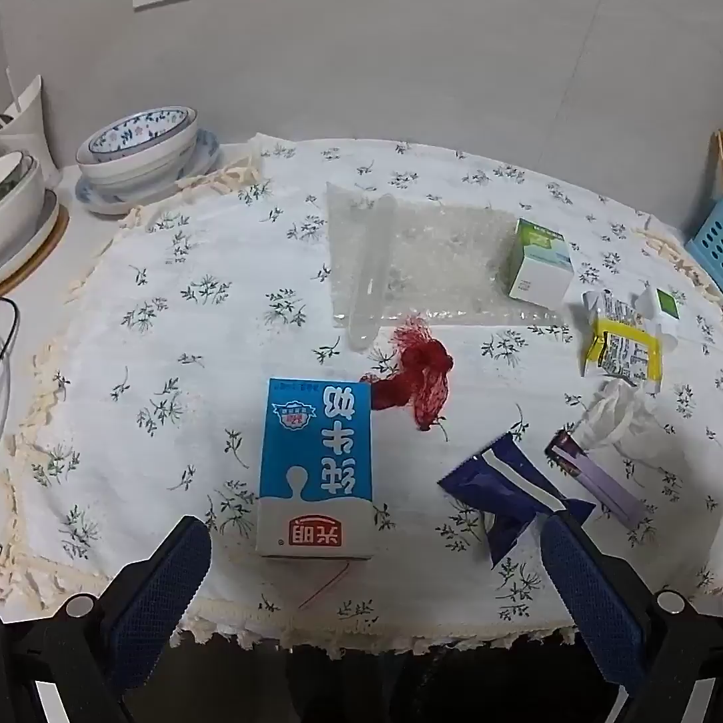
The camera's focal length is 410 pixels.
In comparison to the flowery cloth near column 205, row 300, how is the blue milk carton near column 317, row 511 placed relative to the camera: closer or farther?
closer
In the robot's view, is the blue milk carton near column 317, row 511 narrower than 0.2 metres?
yep
The flowery cloth near column 205, row 300 doesn't move. Which direction in the frame, up or down, does the blue milk carton near column 317, row 511 have to travel to reach it?
up
Versus the blue milk carton near column 317, row 511, is the flowery cloth near column 205, row 300 further right or further left in the image?
left
